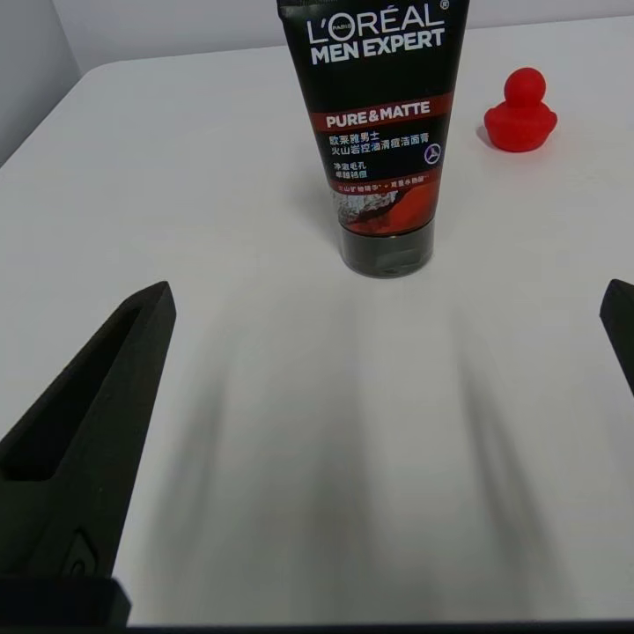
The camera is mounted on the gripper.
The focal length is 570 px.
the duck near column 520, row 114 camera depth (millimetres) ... 359
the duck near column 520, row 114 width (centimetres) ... 3.7
